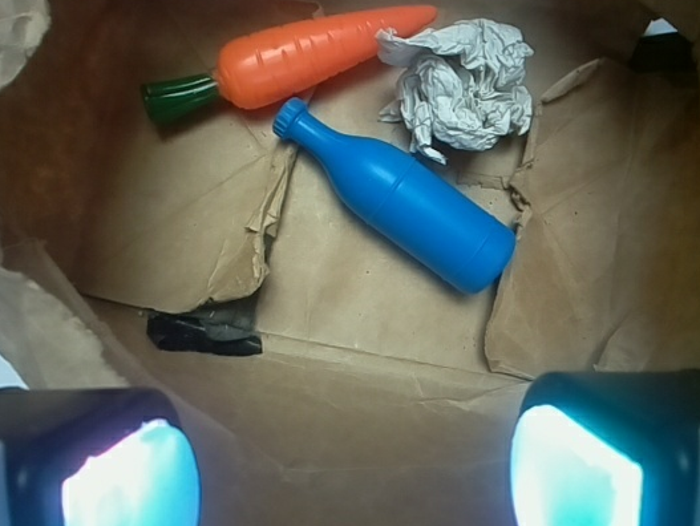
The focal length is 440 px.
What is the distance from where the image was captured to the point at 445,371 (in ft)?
0.645

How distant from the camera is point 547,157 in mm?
198

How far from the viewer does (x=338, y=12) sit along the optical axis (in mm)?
199

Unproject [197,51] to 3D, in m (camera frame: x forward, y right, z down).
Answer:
(0.196, -0.070, -0.098)

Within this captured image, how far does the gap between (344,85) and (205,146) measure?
6.9 cm

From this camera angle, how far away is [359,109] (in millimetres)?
200

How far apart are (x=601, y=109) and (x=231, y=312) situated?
0.624ft

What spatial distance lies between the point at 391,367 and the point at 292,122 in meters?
0.113

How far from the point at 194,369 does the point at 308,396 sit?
0.051 m

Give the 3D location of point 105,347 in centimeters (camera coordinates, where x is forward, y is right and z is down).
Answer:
(7.4, -4.3, 1.5)

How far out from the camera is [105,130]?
19.3cm

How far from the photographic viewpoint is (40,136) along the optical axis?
0.556 ft

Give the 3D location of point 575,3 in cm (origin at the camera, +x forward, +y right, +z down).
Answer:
(19.3, 10.3, -11.8)

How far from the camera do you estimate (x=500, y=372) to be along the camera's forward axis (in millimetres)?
197

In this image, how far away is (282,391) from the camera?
190 mm

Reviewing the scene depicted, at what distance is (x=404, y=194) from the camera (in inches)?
6.87

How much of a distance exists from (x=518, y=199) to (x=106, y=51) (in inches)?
7.83

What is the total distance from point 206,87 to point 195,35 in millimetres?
39
